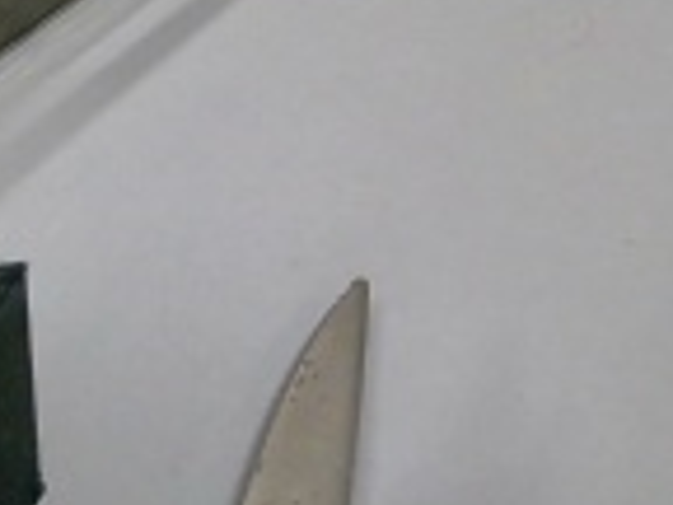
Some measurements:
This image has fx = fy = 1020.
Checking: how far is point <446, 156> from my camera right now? around 22.6 cm
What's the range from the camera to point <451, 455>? around 17.4 cm
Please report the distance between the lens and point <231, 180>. around 21.4 cm
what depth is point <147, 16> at around 25.0 cm
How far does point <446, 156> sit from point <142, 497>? around 10.4 cm
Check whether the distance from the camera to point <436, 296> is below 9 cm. no
